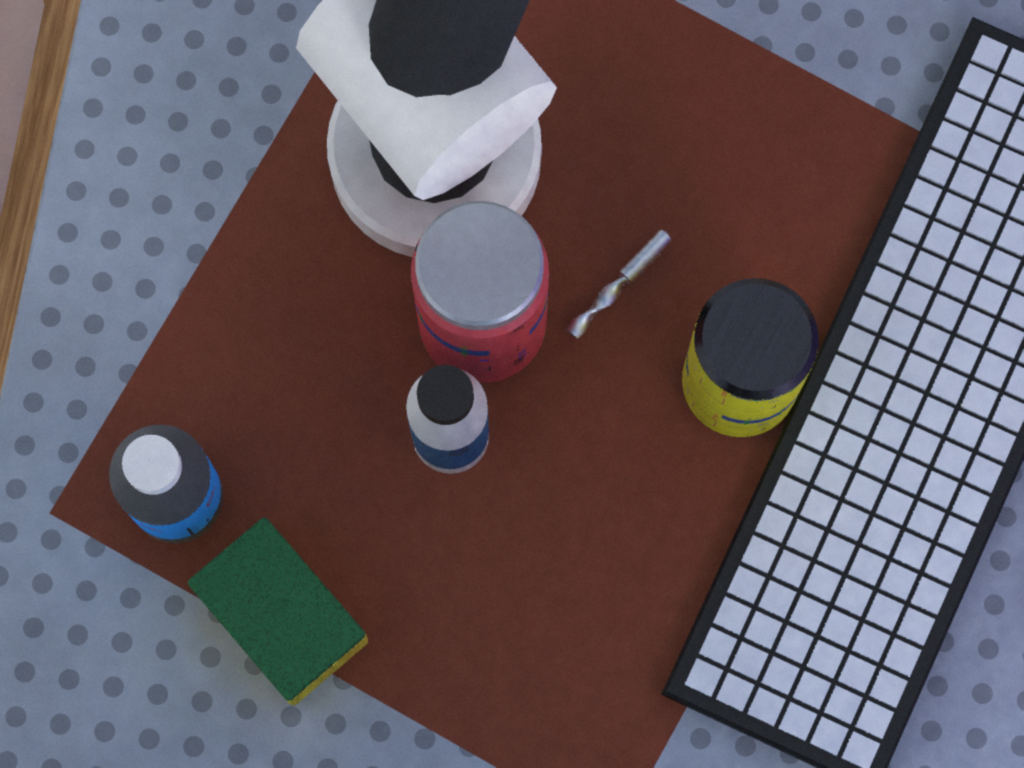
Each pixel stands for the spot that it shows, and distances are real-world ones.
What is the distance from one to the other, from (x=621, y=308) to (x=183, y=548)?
28.5cm

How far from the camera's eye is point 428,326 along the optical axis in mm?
1531

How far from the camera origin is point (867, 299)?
63.58 inches

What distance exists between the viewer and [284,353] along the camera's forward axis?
162.7cm

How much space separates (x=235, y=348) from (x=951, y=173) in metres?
0.42

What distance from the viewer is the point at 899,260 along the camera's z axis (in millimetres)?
1619

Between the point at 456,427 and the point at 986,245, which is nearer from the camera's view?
the point at 456,427

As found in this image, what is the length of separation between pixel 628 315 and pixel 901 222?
0.17 metres

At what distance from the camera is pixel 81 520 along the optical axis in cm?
160.8

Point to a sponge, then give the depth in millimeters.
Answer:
(278, 611), 1559 millimeters

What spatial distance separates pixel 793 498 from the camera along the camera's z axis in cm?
159.3

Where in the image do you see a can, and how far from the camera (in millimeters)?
(749,357), 1501 millimeters

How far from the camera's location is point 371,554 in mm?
1604

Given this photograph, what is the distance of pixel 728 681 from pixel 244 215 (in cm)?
38.6

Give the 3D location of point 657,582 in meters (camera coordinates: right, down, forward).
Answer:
(0.082, 0.112, 1.601)

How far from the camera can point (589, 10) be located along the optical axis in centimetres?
166.6

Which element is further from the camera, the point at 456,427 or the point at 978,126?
the point at 978,126

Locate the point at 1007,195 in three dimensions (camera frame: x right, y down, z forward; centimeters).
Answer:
(28.4, -10.8, 162.7)
